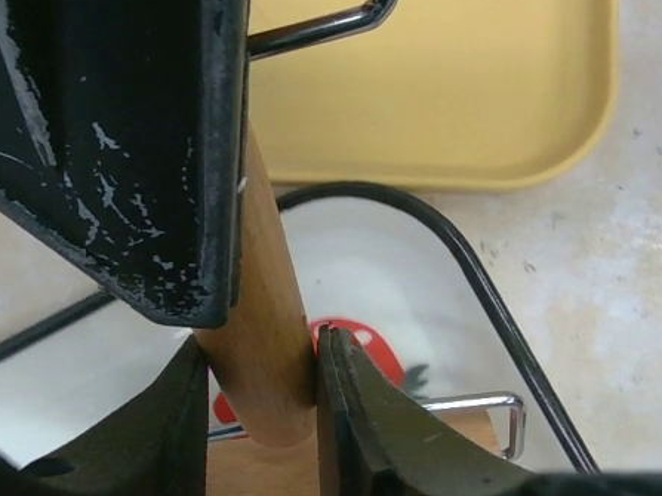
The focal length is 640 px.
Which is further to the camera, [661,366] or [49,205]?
[661,366]

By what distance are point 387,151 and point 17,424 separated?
0.513 ft

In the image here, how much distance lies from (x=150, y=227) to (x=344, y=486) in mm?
51

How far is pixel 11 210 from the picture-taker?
0.082m

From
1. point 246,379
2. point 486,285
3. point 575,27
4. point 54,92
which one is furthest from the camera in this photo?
point 575,27

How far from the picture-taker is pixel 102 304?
0.214m

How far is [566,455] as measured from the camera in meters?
0.191

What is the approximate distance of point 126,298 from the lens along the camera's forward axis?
9.5cm

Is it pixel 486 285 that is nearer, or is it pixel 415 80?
pixel 486 285

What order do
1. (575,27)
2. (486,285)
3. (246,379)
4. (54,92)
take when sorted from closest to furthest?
(54,92) < (246,379) < (486,285) < (575,27)

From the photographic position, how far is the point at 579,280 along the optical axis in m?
0.204

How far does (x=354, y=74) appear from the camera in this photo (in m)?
0.224

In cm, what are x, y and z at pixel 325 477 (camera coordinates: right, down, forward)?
(-0.2, 4.7, 13.0)

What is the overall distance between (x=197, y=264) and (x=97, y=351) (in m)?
0.139

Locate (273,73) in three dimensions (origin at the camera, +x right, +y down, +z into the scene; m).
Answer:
(-0.021, -0.062, 0.228)

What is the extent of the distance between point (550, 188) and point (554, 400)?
0.068 meters

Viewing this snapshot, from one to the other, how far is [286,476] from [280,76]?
0.444 ft

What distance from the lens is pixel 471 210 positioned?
213 millimetres

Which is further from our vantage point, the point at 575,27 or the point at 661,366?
the point at 575,27

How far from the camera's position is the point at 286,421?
0.139m

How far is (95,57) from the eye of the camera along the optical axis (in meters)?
0.068

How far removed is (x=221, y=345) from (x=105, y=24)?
0.072 m

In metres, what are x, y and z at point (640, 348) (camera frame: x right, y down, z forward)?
(0.092, 0.030, 0.199)
